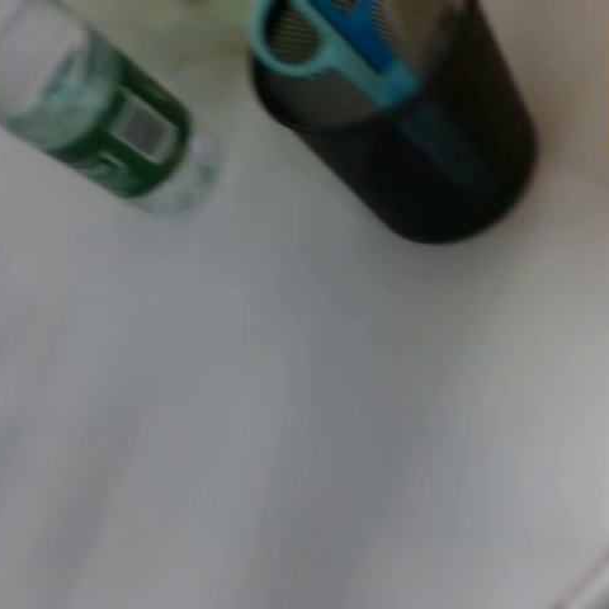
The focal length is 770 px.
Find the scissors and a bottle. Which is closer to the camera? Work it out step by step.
Scissors: at (327, 43), depth ≈ 28.5 cm
Bottle: at (99, 107), depth ≈ 34.4 cm
Comparison: 28.5 < 34.4
Closer to the camera: scissors
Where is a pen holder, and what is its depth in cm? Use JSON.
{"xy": [415, 141], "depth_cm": 26.9}
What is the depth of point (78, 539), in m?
0.38
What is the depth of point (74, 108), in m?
0.34
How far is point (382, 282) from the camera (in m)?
0.34
